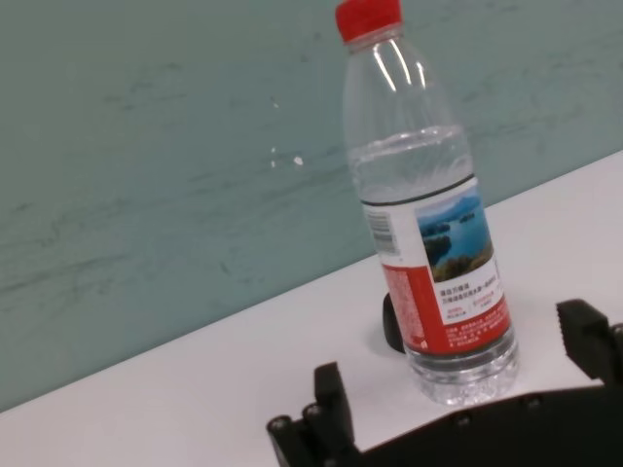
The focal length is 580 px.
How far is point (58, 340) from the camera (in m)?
0.532
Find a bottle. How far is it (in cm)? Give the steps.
Position in the image: (407, 148)
Edges: (365, 213), (477, 185)
Size in the image = sqrt((477 - 365)^2 + (213 - 185)^2) = 115 px
Real size: about 6.0 cm
Depth = focal length * real size / size in the image = 580 * 6.0 / 115 = 30.3 cm
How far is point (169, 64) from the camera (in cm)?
53.0
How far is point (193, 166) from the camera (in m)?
0.552
